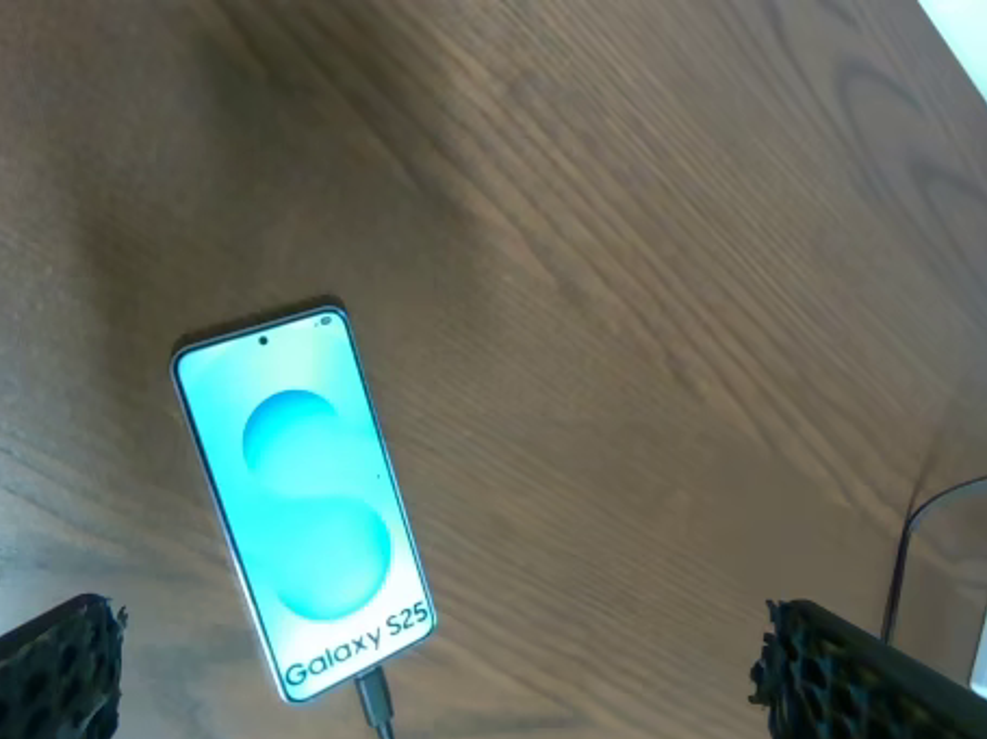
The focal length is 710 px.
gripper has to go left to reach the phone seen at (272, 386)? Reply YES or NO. YES
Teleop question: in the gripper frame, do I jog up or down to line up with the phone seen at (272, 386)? down
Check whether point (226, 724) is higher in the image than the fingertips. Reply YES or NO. NO
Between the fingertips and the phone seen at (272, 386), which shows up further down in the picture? the fingertips
